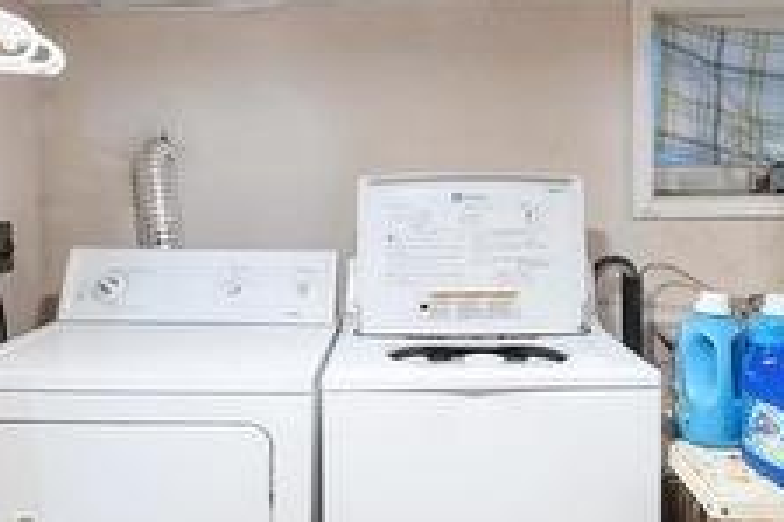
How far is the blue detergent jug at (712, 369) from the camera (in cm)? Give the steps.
Endpoints: (709, 291), (706, 448)
Physical span ≈ 33.0 cm
Span in the image = √((709 − 706)² + (448 − 291)²) = 157 px
Focal length ≈ 860 px
Depth = focal length × physical span ÷ span in the image = 860 × 33.0 ÷ 157 = 180.8 cm
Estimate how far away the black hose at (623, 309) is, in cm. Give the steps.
Endpoints: (625, 256), (628, 349)
Physical span ≈ 27.4 cm
Span in the image = √((628 − 625)² + (349 − 256)²) = 93 px
Depth = focal length × physical span ÷ span in the image = 860 × 27.4 ÷ 93 = 253.4 cm
